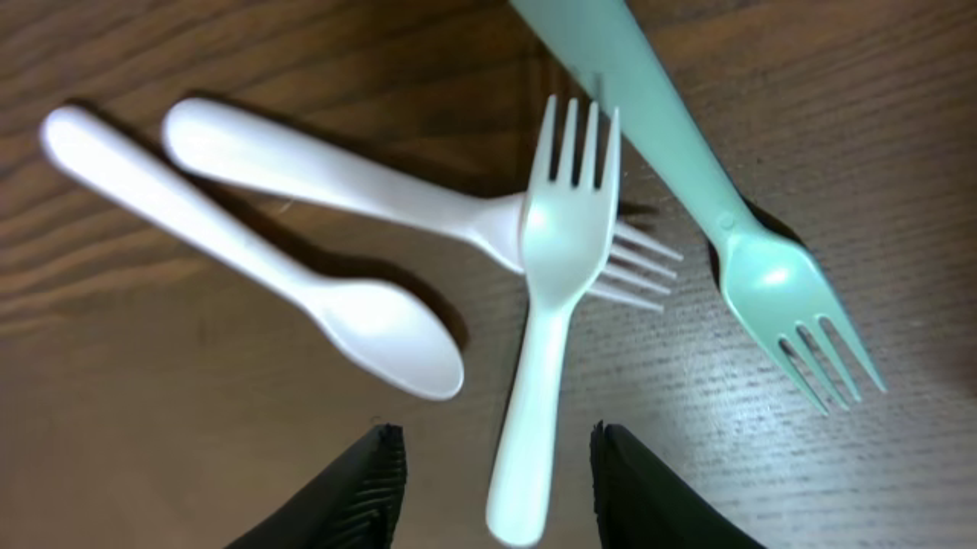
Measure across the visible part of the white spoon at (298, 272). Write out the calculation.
True span ≈ 15.8 cm
Edge pixels: (52, 111), (462, 380)
Span in the image = sqrt((462 - 52)^2 + (380 - 111)^2) = 490 px
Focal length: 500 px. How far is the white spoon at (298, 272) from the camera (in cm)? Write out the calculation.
Depth = focal length * true span / span in the image = 500 * 15.8 / 490 = 16.1 cm
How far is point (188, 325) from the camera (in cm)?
18.2
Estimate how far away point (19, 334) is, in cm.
19.8
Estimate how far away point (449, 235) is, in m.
0.153
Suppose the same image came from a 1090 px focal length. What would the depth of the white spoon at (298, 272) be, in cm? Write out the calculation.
Depth = focal length * true span / span in the image = 1090 * 15.8 / 490 = 35.1 cm
